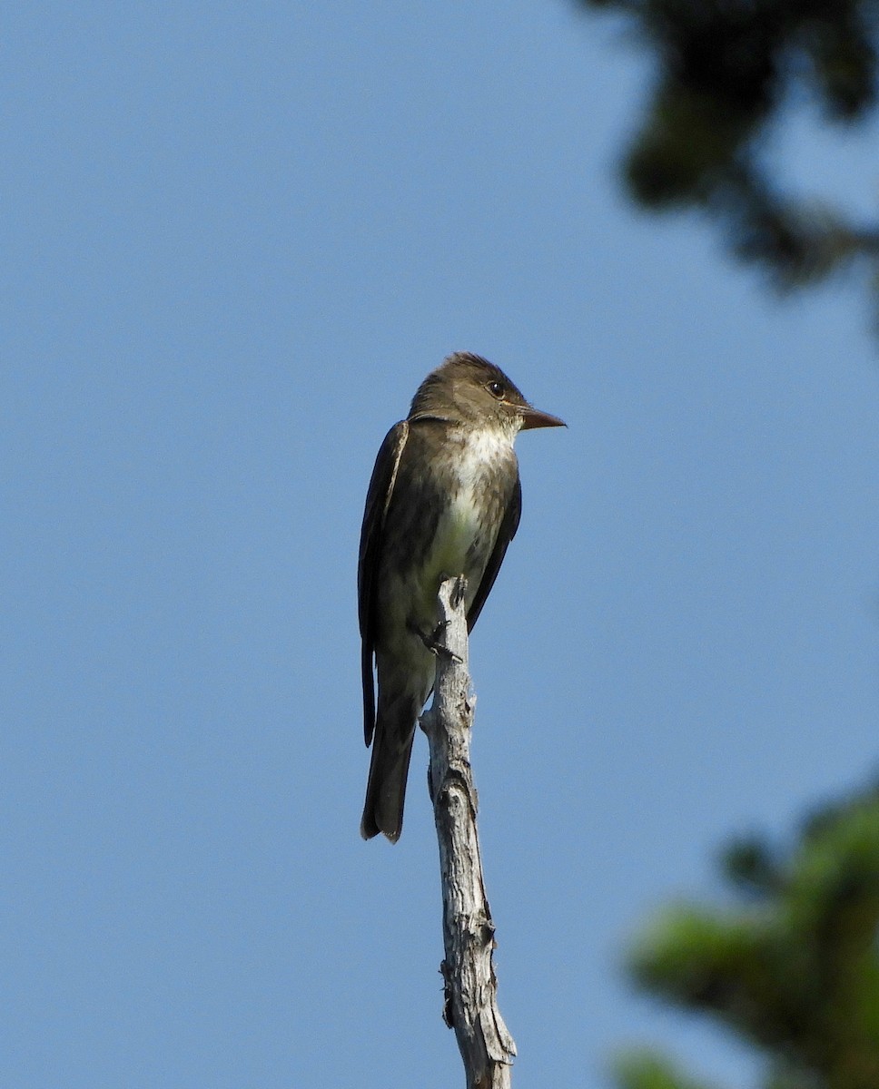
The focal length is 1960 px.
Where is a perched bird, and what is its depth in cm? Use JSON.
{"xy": [431, 544], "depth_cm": 66.9}
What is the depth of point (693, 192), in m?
0.323
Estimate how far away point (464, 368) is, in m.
0.724
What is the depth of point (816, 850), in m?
0.297
